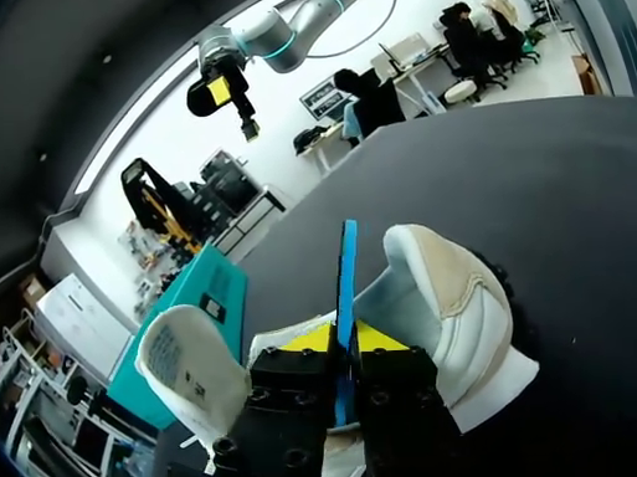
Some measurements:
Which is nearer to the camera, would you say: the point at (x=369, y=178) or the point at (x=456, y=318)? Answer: The nearer one is the point at (x=456, y=318).
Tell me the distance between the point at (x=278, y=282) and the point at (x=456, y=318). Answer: Roughly 0.444m in a straight line.
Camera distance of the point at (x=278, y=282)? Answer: The depth is 0.505m.
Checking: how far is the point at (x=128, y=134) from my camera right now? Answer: Depth: 2.465m.
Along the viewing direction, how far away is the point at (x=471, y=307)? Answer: 0.084m, roughly.
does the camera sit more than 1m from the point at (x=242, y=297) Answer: No
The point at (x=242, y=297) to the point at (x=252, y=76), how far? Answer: approx 2.962m
